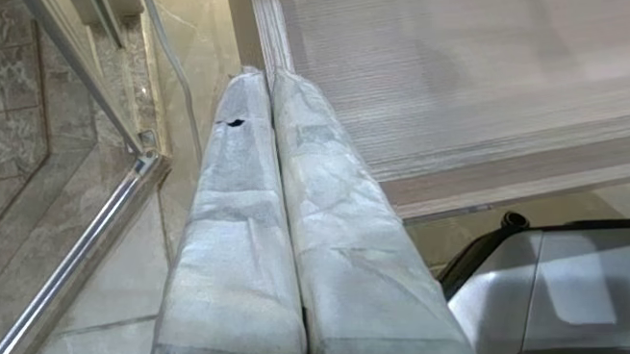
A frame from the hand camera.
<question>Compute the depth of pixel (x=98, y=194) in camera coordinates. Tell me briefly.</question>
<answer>I'd estimate 0.688 meters.</answer>
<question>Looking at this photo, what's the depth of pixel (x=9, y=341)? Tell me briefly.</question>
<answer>Approximately 0.645 meters.</answer>
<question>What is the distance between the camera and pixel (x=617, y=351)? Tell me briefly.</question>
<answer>It's roughly 0.521 meters from the lens.</answer>
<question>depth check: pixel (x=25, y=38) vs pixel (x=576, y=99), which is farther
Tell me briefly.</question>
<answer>Pixel (x=25, y=38) is deeper.</answer>
